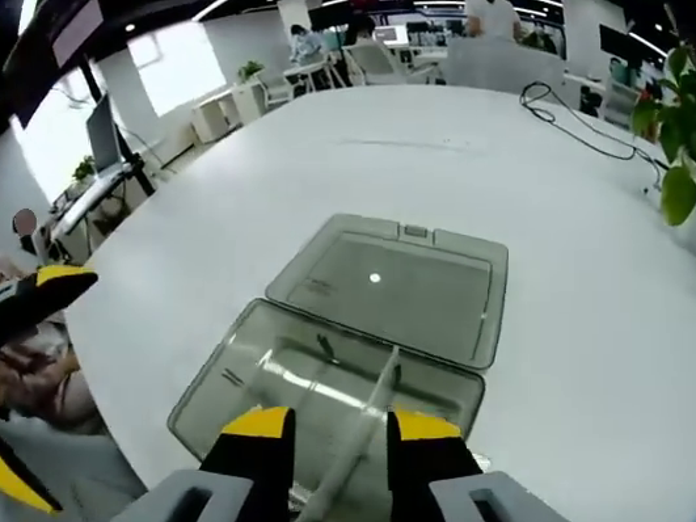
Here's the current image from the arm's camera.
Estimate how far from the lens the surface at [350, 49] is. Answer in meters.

1.599 m.

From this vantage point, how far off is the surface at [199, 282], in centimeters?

28.9 cm.

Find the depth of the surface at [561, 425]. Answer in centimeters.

11.8 cm.

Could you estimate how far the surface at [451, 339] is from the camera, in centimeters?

15.5 cm.

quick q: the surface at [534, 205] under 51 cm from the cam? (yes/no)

Yes.

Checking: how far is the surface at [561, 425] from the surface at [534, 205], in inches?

9.8 in.

